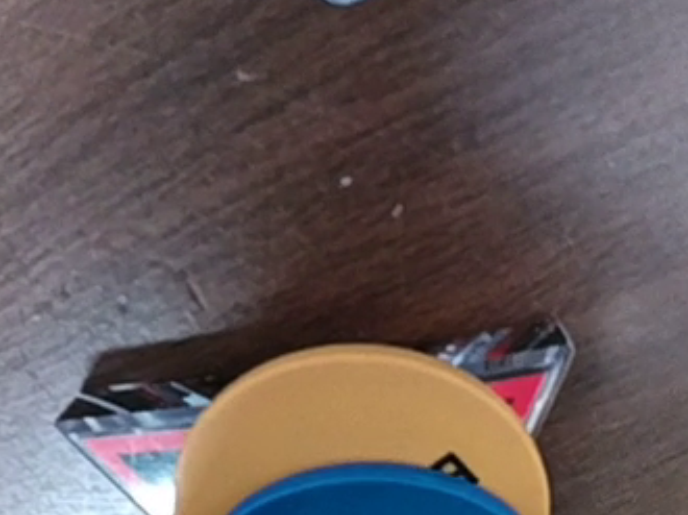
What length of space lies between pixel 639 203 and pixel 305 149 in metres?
0.043

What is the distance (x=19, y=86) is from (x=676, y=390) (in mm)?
100

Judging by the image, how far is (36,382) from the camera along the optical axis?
99 millimetres

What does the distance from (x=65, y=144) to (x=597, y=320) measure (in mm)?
74

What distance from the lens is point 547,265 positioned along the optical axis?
0.290ft

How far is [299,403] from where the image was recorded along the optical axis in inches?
3.23

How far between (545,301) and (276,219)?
0.119ft

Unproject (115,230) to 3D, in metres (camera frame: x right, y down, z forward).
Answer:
(-0.030, -0.003, 0.091)

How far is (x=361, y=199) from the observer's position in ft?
0.287

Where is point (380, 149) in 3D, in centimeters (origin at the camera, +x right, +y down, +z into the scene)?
(0.4, -1.3, 8.6)

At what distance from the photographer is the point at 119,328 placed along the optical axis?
0.095 m

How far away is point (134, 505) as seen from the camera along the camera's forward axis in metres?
0.104

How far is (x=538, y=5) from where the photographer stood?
79mm

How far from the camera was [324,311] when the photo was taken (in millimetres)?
92

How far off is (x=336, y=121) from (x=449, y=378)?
3.3 cm

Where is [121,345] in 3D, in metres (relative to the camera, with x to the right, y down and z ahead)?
(-0.031, 0.012, 0.096)

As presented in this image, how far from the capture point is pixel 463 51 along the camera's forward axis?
82 millimetres

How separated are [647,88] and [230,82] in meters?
0.052
